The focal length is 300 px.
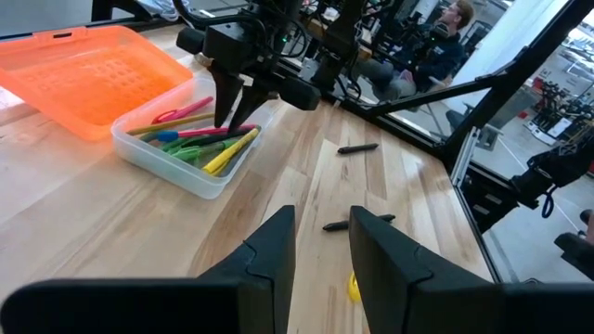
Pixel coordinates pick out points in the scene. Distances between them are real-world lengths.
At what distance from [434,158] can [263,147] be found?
506mm

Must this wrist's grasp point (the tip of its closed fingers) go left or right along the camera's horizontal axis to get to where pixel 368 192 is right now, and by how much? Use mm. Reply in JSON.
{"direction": "right", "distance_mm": 102}

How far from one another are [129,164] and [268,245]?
0.993 ft

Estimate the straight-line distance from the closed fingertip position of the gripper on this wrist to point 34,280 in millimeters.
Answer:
226

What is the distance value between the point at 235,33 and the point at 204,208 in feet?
0.60

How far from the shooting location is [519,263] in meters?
2.38

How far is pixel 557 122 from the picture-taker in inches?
170.28

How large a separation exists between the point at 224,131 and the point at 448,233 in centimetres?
40.2

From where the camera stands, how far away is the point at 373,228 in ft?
0.28

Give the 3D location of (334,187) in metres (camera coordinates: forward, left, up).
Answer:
(0.460, -0.054, -0.028)

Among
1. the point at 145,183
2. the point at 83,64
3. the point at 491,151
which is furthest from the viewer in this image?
the point at 491,151

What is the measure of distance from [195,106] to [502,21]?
4963mm

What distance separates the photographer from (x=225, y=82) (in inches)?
14.47

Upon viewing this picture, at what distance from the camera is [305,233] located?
1.173 ft

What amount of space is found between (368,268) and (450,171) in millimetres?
726

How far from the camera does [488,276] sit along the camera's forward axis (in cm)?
46.1

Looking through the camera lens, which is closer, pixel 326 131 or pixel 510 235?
pixel 326 131

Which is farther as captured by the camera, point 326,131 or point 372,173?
point 326,131

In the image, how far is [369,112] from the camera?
0.74 metres

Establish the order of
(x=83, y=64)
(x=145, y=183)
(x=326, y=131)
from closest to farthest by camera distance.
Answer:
(x=145, y=183) < (x=83, y=64) < (x=326, y=131)

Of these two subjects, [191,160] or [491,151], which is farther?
[491,151]

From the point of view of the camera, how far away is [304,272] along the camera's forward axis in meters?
0.31

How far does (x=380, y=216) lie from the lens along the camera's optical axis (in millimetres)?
442

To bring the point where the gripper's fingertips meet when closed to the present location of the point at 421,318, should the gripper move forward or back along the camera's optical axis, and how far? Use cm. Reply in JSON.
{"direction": "back", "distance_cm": 5.3}

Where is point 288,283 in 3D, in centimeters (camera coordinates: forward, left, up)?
(8.3, 0.3, -3.1)

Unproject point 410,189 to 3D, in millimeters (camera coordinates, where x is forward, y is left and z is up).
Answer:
(569, -212, -38)

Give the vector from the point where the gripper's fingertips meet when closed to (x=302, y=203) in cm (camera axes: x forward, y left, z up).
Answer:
(28.7, 0.6, -2.6)
